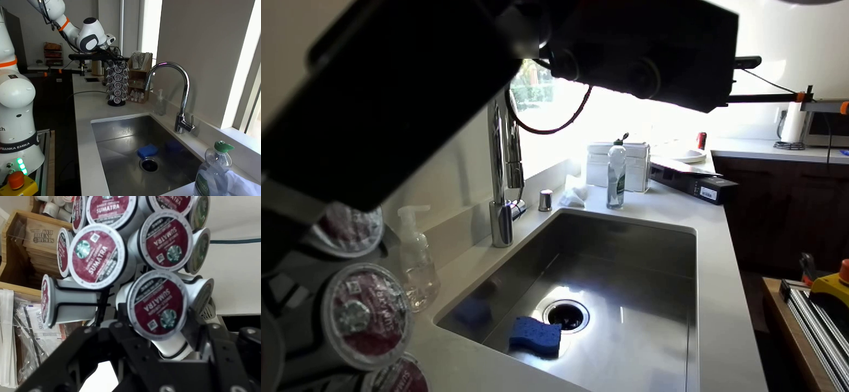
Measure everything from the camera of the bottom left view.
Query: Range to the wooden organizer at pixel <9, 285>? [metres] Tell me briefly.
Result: The estimated depth of the wooden organizer at pixel <9, 285> from the camera is 0.282 metres.
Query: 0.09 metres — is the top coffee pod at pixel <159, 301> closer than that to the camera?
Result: No.
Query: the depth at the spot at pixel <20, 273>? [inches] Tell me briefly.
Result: The spot at pixel <20, 273> sits 15.8 inches from the camera.
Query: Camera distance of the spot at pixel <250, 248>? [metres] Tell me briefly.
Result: The spot at pixel <250, 248> appears at a camera distance of 0.526 metres.
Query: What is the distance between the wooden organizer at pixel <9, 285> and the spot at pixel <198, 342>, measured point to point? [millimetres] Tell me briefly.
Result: The wooden organizer at pixel <9, 285> and the spot at pixel <198, 342> are 270 millimetres apart.
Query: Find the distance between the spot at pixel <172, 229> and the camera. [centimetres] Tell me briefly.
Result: The spot at pixel <172, 229> has a depth from the camera of 15.5 centimetres.
